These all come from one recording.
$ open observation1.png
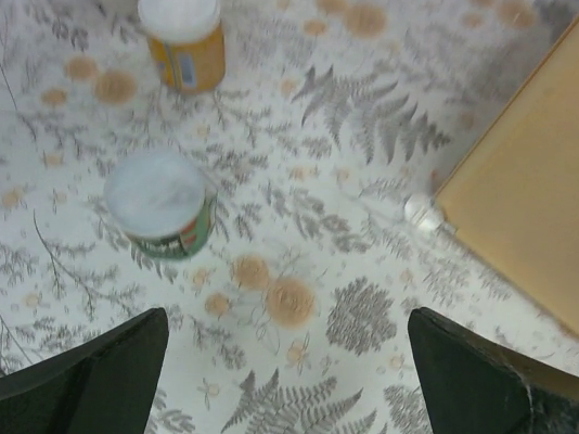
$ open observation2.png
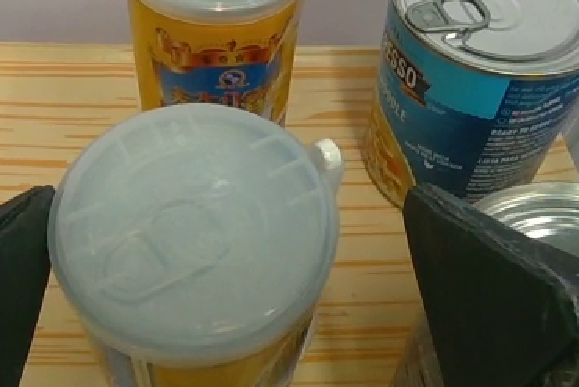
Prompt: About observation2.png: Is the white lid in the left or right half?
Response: left

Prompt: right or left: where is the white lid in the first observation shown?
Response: left

